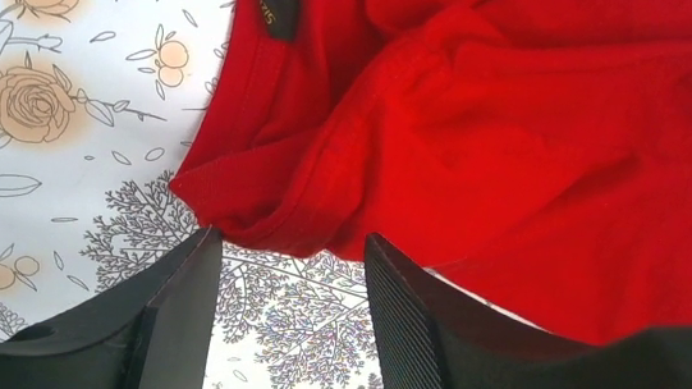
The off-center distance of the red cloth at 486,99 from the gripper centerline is 7.4 cm to the right.
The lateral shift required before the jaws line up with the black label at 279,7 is 0.4 cm to the left.
